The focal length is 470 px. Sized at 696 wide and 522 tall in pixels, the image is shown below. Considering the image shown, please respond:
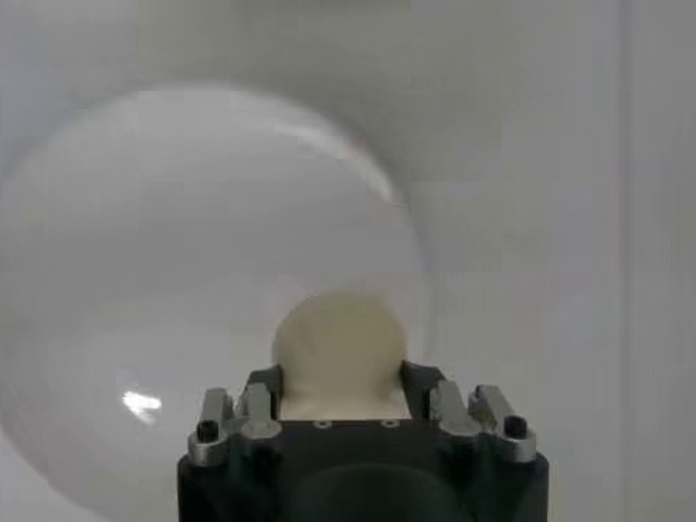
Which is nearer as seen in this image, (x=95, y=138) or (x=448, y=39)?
(x=95, y=138)

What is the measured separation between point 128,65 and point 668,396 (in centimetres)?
53.8

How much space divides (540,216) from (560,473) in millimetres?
237

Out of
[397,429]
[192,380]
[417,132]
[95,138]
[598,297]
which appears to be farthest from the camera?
[598,297]

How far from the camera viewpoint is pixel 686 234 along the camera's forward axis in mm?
446

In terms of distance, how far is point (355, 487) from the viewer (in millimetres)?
129

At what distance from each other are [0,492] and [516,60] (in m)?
0.52

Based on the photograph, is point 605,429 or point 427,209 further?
point 605,429

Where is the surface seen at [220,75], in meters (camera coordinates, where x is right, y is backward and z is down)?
(-0.096, -0.347, -0.138)

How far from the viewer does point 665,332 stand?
1.443 ft

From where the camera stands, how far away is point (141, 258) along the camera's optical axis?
32.9 centimetres

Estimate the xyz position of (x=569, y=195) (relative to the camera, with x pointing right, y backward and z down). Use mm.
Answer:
(196, -425, -58)

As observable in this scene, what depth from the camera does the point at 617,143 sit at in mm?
437

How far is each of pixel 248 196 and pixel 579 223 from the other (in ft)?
0.96

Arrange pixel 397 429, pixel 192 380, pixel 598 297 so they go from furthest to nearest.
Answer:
pixel 598 297 → pixel 192 380 → pixel 397 429

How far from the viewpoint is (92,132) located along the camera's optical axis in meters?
0.30

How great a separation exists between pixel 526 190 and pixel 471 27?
145 mm

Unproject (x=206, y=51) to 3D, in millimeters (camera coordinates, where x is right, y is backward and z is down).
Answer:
(-106, -344, -156)

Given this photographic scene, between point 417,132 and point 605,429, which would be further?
point 605,429

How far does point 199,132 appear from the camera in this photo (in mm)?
328

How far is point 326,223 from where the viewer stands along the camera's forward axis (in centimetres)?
36.0

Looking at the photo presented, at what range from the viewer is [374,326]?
0.726 ft

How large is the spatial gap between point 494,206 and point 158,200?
0.27m
